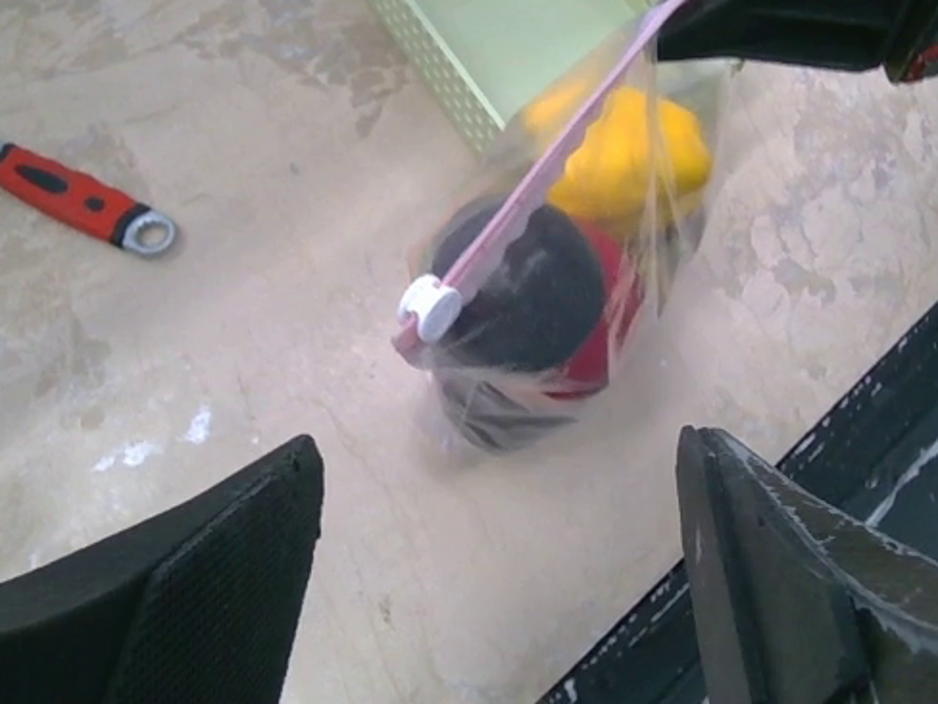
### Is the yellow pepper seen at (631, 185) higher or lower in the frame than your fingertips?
higher

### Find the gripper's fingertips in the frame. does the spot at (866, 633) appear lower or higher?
lower

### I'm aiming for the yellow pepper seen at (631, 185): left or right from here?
right

